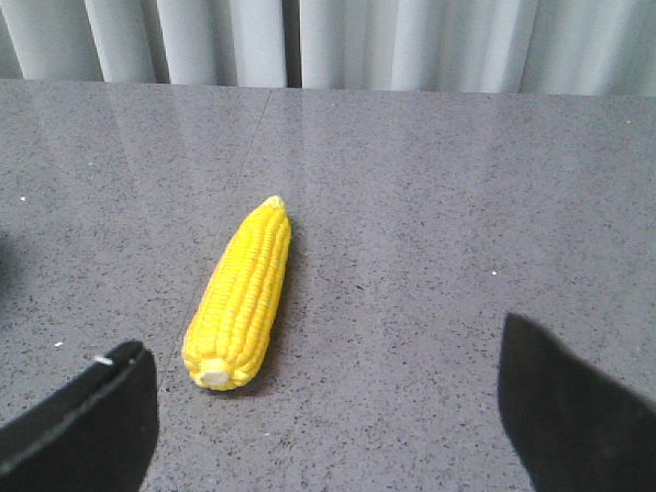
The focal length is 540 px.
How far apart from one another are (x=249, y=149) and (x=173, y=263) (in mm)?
186

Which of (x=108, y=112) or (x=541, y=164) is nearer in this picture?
(x=541, y=164)

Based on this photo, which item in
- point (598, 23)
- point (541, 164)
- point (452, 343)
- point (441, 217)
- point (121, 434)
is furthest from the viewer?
point (598, 23)

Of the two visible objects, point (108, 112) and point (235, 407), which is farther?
point (108, 112)

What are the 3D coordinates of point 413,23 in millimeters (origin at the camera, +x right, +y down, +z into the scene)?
(102, -265, 641)

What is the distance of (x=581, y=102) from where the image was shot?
0.658 meters

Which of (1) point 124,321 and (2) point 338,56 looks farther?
(2) point 338,56

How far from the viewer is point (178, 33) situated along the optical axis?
0.670m

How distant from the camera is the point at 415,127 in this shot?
0.610 metres

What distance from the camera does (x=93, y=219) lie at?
476mm

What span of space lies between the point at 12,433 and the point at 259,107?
607mm

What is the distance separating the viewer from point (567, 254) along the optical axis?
0.443 meters

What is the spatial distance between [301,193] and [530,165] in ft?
0.767

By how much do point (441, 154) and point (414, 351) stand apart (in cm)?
26.7

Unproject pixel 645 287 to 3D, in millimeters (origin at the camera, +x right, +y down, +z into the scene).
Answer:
(238, 31, 414)

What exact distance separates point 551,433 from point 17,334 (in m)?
0.375

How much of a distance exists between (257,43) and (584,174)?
0.406 m

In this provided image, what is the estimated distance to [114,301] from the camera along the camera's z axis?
39.9cm

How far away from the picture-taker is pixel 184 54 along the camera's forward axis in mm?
687

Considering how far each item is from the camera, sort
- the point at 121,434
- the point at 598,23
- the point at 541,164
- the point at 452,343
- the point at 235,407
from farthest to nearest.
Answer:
the point at 598,23 > the point at 541,164 > the point at 452,343 > the point at 235,407 > the point at 121,434

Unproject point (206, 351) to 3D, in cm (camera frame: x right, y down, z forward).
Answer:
(-7.0, 6.1, 31.2)

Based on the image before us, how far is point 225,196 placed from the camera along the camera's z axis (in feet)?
1.662

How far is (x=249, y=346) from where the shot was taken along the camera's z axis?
0.318 metres
